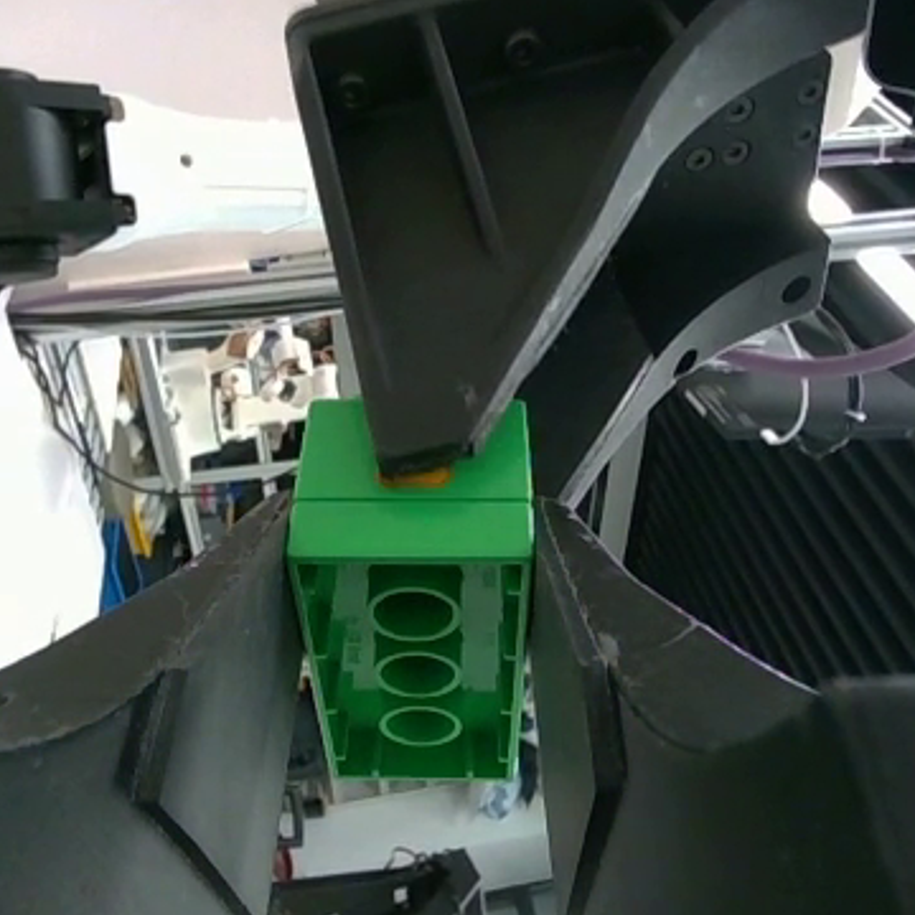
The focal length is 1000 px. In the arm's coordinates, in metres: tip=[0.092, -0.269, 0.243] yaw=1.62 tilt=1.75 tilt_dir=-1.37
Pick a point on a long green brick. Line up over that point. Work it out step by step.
Long green brick: pixel (407, 634)
Spot straight below the gripper: left of the picture
Gap right in the picture: about 0.015 m
Gap up in the picture: about 0.007 m
Picture right, in the arm's axes = (cos(yaw), sin(yaw)) = (cos(1.62), sin(1.62)) = (-0.049, 0.999)
Picture up, in the arm's axes = (-sin(yaw), cos(yaw)) = (-0.999, -0.049)
Move = gap right * picture right + gap up * picture up = 0.015 * (-0.049, 0.999) + 0.007 * (-0.999, -0.049) = (-0.008, 0.015) m
Target = tip + move = (0.092, -0.269) + (-0.008, 0.015) = (0.084, -0.254) m
Distance to move = sqrt((-0.008)^2 + 0.015^2) = 0.017 m
Lined up already (within 0.02 m)? 0.017 < 0.02, so yes
